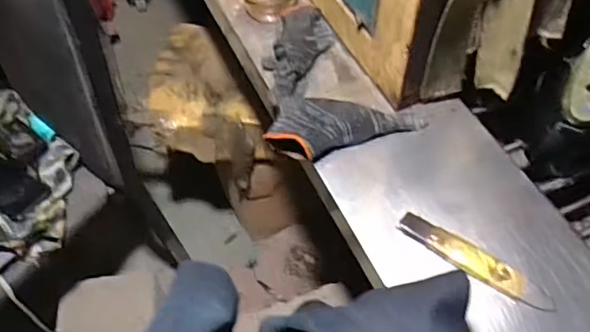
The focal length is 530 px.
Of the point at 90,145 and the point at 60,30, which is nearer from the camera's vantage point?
the point at 60,30

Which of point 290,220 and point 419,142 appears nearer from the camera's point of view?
point 419,142

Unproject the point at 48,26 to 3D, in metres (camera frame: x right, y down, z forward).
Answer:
(-0.337, -0.191, 0.720)

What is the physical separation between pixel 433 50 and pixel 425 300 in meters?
0.297

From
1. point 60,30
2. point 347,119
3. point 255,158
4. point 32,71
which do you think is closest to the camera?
point 347,119

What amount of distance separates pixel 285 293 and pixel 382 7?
0.783 metres

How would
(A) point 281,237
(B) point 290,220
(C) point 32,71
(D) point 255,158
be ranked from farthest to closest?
(A) point 281,237 → (B) point 290,220 → (D) point 255,158 → (C) point 32,71

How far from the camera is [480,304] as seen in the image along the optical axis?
20.10 inches

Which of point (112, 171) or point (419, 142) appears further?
point (112, 171)

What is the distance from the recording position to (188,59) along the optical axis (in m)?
1.143

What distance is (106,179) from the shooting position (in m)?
0.937

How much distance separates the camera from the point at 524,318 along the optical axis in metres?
0.511

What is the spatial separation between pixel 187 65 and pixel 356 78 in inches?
20.73

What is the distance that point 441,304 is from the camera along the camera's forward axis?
1.344 ft

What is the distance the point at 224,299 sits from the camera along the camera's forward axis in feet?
1.698

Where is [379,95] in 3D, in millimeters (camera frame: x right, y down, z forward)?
(108, -90, 686)

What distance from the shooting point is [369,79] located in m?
0.688

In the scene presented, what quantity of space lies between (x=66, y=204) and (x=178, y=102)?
0.946 feet

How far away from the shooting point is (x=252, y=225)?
125.6 cm

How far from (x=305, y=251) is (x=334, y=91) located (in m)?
0.658

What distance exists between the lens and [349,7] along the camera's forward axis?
0.670 m

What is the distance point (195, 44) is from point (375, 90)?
0.601 m

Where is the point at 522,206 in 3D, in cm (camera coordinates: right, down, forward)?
(25.0, 4.4, 58.6)
